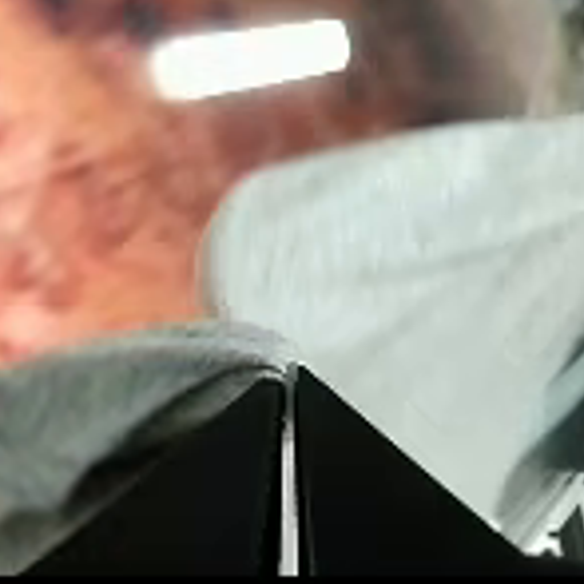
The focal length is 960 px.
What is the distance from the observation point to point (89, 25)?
51.0cm

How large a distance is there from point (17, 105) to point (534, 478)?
0.617m

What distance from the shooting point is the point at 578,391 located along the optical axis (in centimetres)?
98.8

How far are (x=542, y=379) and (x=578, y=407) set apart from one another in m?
0.094

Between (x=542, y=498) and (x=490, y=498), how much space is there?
0.108 meters

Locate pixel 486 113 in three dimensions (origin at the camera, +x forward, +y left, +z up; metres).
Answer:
(0.870, -0.178, 0.164)

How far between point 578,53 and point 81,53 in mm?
712

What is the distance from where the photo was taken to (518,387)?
0.874 metres

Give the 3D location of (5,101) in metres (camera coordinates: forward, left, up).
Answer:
(0.470, 0.142, 0.095)

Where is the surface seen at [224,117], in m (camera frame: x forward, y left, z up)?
(0.590, 0.042, 0.109)

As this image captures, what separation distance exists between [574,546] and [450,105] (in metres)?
0.439

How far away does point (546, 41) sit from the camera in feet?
3.264

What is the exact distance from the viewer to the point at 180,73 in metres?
0.562

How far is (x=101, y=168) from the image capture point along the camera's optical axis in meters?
0.513

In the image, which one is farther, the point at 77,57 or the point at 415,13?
the point at 415,13

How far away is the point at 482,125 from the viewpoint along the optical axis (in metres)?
0.831

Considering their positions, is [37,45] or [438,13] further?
[438,13]

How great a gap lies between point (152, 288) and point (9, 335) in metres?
0.098

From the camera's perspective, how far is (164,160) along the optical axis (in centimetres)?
54.9

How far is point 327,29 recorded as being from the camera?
679 millimetres

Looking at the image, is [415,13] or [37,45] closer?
[37,45]
